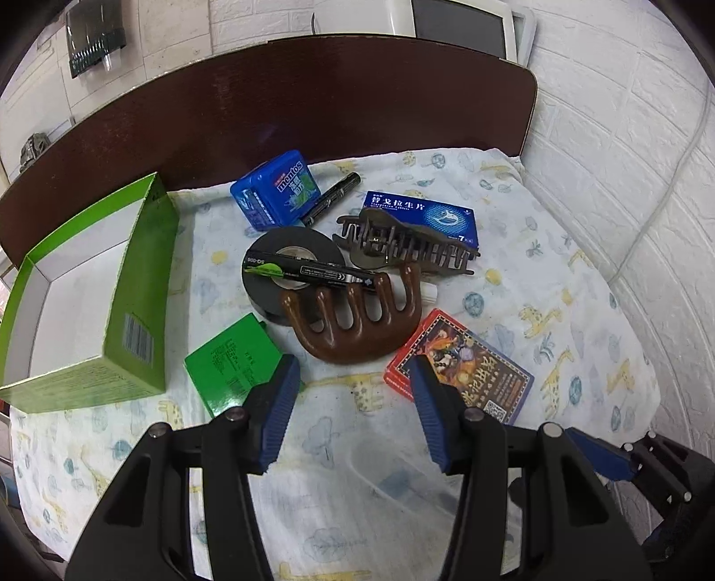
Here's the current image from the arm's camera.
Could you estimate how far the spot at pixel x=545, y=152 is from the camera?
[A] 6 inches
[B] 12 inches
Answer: B
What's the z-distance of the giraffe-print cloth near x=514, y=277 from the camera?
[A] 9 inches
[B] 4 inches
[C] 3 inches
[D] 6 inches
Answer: A
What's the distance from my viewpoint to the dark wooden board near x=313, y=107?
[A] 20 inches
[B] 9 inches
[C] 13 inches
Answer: B
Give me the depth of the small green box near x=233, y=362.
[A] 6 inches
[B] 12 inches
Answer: A
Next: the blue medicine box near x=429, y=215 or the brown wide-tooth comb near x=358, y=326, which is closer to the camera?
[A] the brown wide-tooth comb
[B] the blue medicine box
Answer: A
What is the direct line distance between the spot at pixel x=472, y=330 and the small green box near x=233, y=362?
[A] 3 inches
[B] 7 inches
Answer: B
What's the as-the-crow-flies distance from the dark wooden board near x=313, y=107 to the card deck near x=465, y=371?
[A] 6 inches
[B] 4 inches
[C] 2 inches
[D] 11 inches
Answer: D
